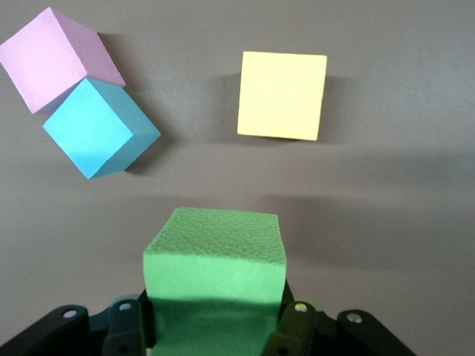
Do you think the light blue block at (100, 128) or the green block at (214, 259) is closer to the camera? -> the green block
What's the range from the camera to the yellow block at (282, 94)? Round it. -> ~21 cm
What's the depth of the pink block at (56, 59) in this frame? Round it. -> ~23 cm
